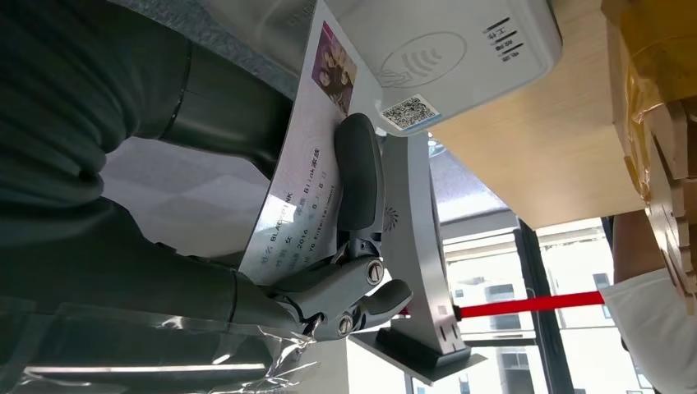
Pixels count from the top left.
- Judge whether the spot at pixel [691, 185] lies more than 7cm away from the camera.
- yes
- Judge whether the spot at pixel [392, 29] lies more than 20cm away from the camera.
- no
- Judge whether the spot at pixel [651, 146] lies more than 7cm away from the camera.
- yes
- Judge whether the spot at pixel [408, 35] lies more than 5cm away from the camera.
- yes
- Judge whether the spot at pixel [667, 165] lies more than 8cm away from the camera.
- yes
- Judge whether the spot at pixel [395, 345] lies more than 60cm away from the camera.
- yes
